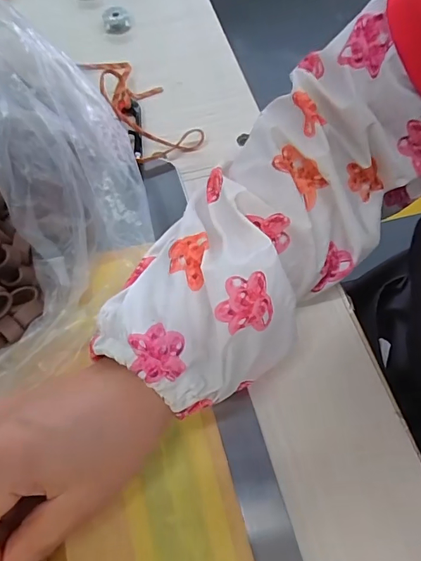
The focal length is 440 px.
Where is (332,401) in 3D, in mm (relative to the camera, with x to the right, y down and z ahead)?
(69, 68, 247)

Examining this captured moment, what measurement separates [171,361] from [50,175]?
0.139 metres

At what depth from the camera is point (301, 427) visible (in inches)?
9.46

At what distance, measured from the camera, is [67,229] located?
267 millimetres

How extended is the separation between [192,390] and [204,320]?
3.3 centimetres

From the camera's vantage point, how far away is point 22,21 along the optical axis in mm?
315

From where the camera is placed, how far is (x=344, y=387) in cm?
25.0

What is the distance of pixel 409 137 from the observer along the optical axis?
9.11 inches

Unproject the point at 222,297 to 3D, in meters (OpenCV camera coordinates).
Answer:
(0.006, 0.008, 0.199)

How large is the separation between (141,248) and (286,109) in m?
0.122

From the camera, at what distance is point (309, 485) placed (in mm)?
226

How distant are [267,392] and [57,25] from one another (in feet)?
1.261

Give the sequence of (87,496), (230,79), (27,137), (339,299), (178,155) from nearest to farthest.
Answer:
(87,496) < (27,137) < (339,299) < (178,155) < (230,79)

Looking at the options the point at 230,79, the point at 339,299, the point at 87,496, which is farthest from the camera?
the point at 230,79

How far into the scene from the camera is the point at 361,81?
0.229 meters

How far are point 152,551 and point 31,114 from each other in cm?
24.3

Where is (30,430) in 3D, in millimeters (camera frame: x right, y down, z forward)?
(-70, 59, 170)

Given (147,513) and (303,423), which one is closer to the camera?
(147,513)

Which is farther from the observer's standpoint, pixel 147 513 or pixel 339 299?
pixel 339 299

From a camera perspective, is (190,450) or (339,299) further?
(339,299)

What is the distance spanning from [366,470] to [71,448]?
0.152 meters

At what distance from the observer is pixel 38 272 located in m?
0.264

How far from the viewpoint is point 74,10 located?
427mm
